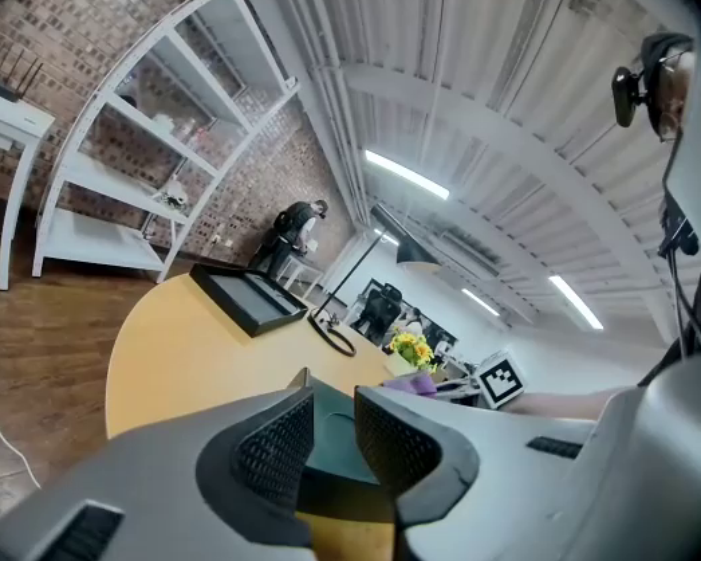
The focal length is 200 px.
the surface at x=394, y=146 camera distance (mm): 2698
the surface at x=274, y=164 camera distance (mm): 2359
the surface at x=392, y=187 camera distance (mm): 3684
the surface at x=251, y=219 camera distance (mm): 2593
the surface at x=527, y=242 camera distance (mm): 2541
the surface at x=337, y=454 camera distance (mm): 153
